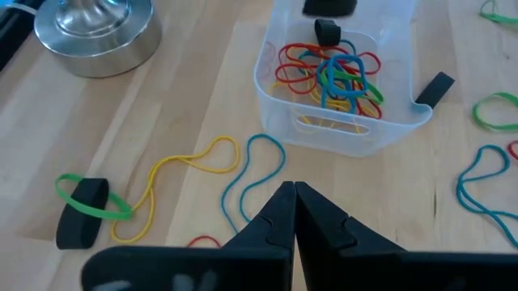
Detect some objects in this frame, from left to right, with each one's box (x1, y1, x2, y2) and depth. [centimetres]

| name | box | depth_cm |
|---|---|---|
| round metal base | [35, 0, 162, 78] | 27.3 |
| green rubber band | [55, 173, 133, 221] | 23.0 |
| black velcro strap | [56, 178, 109, 250] | 21.1 |
| clear plastic bin | [254, 0, 432, 157] | 34.2 |
| black velcro strap | [314, 19, 342, 47] | 29.3 |
| blue rubber band | [316, 61, 357, 113] | 28.1 |
| green rubber band | [319, 70, 384, 105] | 29.0 |
| blue rubber band | [327, 54, 367, 97] | 28.5 |
| black velcro strap | [415, 72, 455, 108] | 28.8 |
| blue rubber band | [456, 145, 518, 248] | 25.0 |

